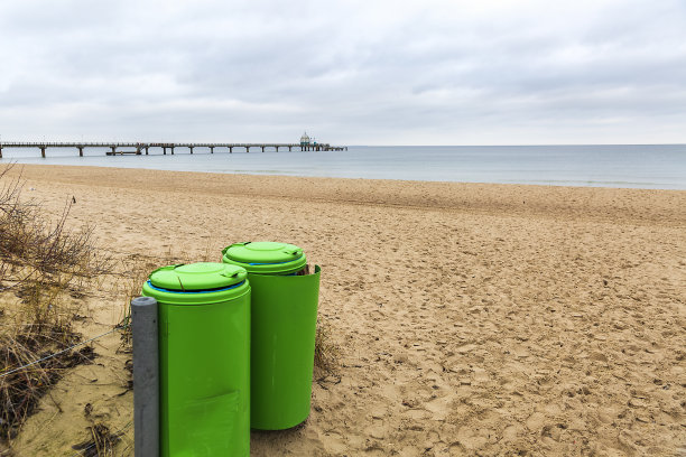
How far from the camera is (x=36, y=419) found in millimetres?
2107

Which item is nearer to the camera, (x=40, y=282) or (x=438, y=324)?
(x=40, y=282)

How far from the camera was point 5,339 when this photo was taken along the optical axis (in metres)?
2.29

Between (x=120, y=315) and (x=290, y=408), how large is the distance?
5.45 ft

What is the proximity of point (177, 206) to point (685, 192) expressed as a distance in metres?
21.3

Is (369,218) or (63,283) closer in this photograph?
(63,283)

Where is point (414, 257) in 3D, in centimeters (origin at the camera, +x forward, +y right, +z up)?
(719, 123, -50)

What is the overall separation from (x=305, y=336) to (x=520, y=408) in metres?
1.84

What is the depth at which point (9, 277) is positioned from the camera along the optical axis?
322 centimetres

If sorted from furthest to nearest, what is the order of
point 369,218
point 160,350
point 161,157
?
point 161,157, point 369,218, point 160,350

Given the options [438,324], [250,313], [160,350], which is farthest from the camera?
[438,324]

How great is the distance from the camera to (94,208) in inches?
388

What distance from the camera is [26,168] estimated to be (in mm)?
30297

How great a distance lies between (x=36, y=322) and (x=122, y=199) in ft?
34.4

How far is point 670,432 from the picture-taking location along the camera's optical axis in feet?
9.30

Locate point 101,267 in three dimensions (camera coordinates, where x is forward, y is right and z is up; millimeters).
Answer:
(4535, -2639, -423)

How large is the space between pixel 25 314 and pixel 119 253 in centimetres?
341

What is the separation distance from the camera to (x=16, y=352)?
7.32 feet

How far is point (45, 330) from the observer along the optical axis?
8.36 feet

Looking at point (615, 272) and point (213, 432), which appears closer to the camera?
point (213, 432)

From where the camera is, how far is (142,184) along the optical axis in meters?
19.5

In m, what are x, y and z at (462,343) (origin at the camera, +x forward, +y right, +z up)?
(4.12, 1.18, -1.14)

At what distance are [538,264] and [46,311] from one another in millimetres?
6589
